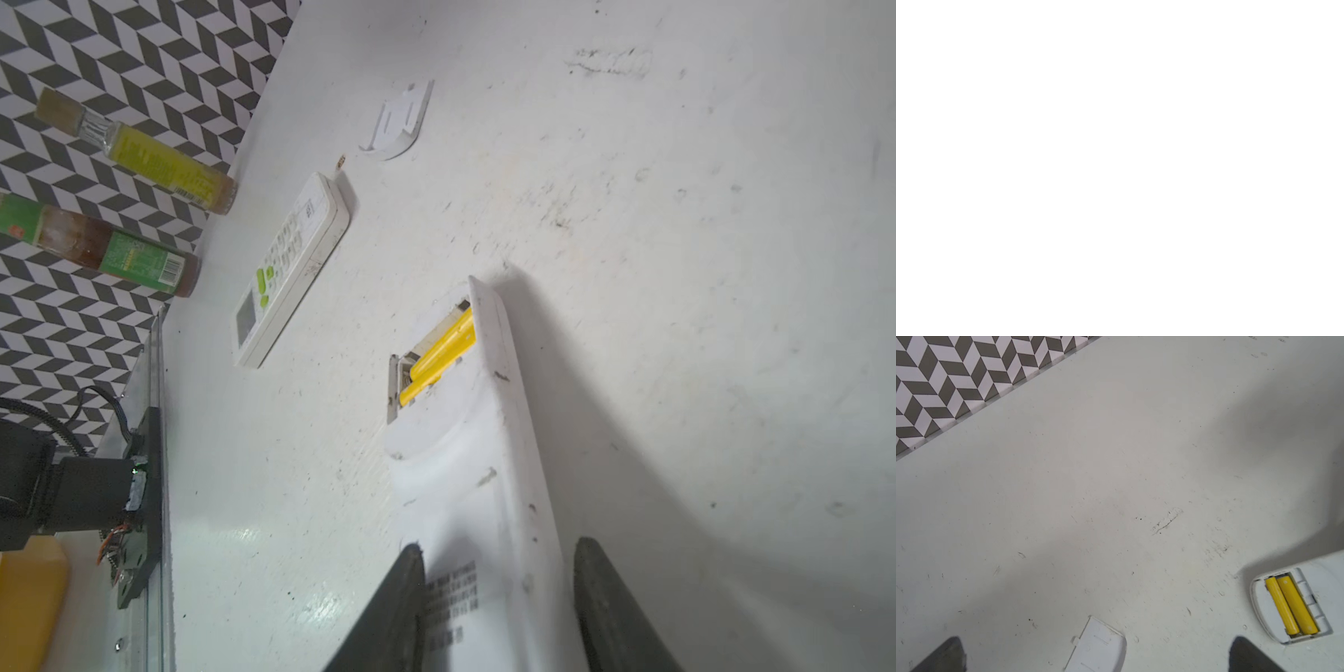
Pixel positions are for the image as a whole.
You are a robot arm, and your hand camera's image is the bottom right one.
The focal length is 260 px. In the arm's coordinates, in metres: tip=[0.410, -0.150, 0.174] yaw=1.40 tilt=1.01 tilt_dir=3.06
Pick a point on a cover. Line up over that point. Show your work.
Cover: at (1097, 667)
Going straight down, the gripper lands at: (1114, 663)
Offset right in the image ≈ -0.015 m
Offset up in the image ≈ -0.003 m
Image right, in the arm's axes = (cos(yaw), sin(yaw)) = (cos(1.40), sin(1.40)) = (0.170, 0.985)
Image up, in the arm's axes = (-sin(yaw), cos(yaw)) = (-0.985, 0.170)
Move = offset right × image right + offset up × image up = -0.015 × (0.170, 0.985) + (-0.003) × (-0.985, 0.170) = (0.000, -0.015) m
New position = tip + move = (0.410, -0.150) + (0.000, -0.015) = (0.410, -0.165) m
Distance to move = √(0.000² + (-0.015)²) = 0.015 m
Lined up before moving (within 0.02 m)? 0.015 < 0.02, so yes
